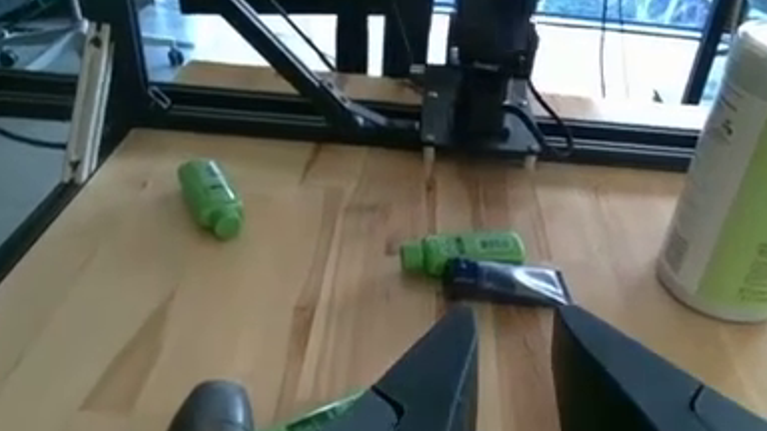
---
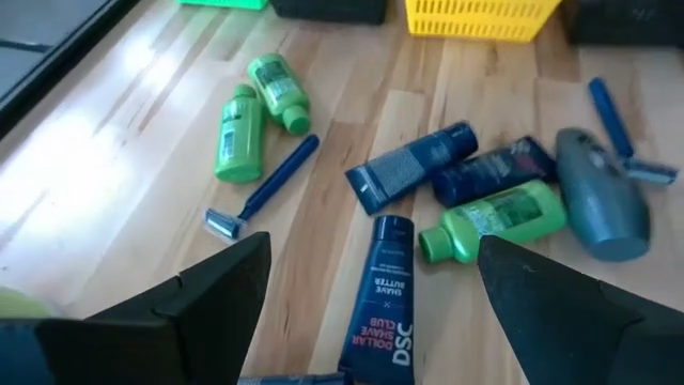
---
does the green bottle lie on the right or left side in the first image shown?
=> Left
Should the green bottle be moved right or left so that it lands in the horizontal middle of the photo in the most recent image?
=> Left
